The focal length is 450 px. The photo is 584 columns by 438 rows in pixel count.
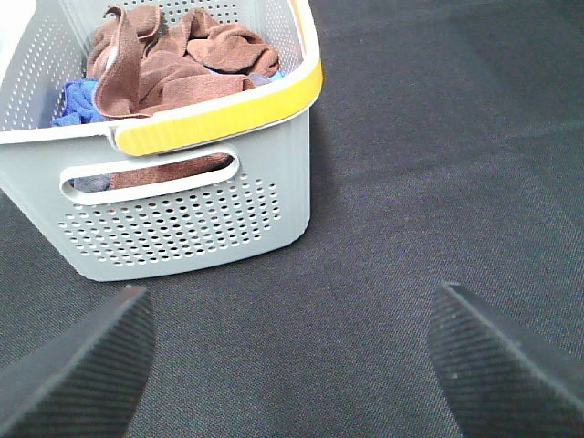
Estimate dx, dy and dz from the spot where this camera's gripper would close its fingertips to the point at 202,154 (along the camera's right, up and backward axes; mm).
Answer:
(-60, 62, -185)

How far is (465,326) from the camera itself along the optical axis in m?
0.100

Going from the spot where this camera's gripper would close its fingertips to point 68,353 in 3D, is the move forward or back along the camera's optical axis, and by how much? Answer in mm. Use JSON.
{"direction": "back", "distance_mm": 38}

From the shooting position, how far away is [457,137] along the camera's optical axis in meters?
0.518

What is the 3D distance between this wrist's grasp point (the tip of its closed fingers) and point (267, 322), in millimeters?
281

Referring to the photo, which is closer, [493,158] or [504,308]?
[504,308]

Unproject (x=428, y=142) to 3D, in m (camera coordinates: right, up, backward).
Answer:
(0.158, 0.064, -0.516)

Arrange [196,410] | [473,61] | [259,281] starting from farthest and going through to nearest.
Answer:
1. [473,61]
2. [259,281]
3. [196,410]

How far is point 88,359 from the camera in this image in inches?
3.32

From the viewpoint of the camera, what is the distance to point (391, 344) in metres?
0.370

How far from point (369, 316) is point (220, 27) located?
1.295 feet

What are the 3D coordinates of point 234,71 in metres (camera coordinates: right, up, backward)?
(-0.067, 0.152, -0.540)

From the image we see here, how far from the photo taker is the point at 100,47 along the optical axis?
55.3cm

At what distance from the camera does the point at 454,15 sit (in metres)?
0.689

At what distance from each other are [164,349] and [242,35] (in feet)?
1.223

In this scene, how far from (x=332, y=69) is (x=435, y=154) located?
0.670 ft

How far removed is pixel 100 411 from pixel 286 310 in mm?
313

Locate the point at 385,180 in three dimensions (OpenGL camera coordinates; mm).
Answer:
(102, 20, -485)

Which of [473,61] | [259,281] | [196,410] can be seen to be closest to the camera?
[196,410]

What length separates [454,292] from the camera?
0.360ft

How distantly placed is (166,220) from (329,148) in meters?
0.232

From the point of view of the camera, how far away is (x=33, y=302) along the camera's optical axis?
1.380 ft

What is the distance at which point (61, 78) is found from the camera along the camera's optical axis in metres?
0.505

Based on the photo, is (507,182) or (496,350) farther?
(507,182)

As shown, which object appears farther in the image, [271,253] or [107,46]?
[107,46]

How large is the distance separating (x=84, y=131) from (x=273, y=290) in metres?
0.212

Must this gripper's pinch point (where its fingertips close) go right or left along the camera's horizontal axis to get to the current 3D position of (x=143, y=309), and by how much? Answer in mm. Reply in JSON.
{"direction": "left", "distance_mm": 36}
